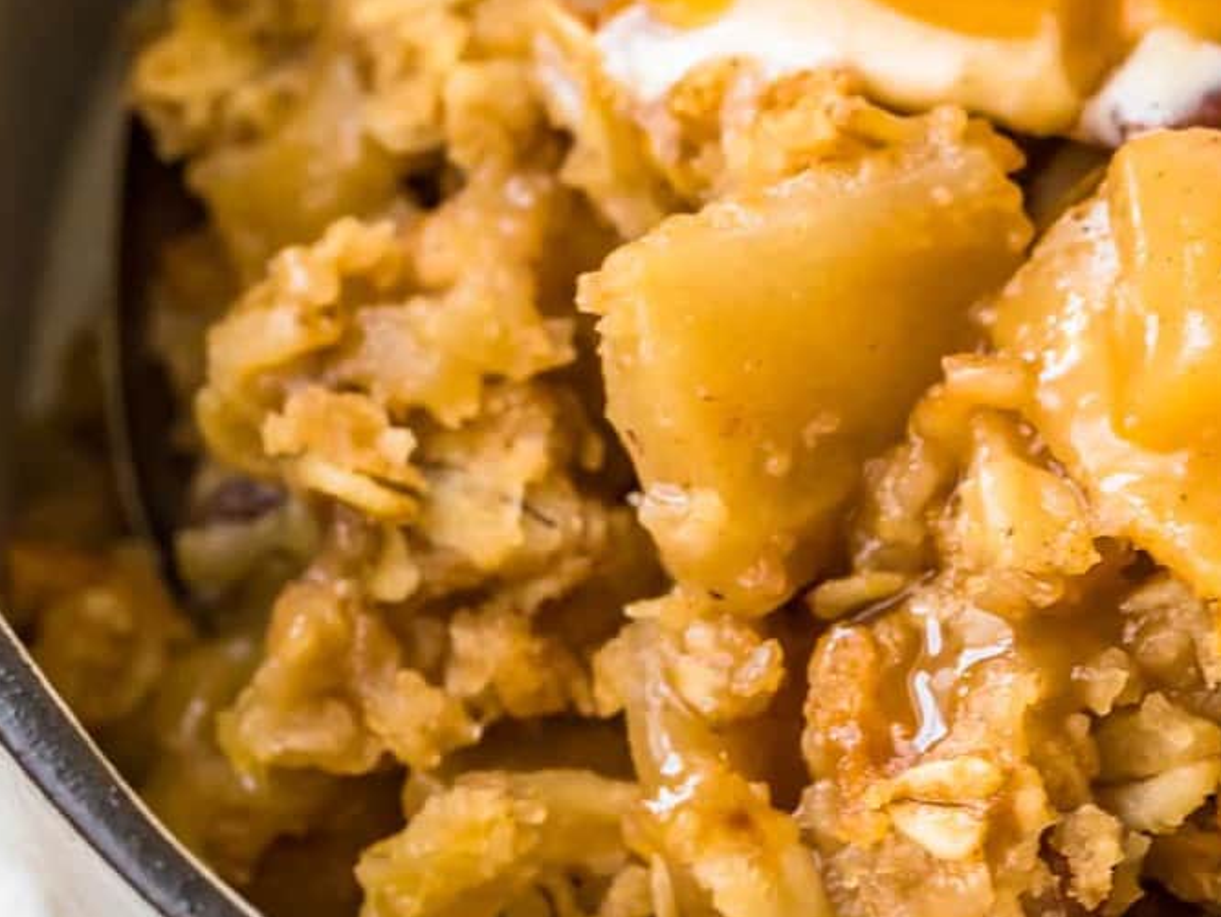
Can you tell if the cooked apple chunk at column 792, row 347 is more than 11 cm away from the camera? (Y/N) Y
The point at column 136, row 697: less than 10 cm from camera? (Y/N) N
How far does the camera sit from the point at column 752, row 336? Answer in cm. 26
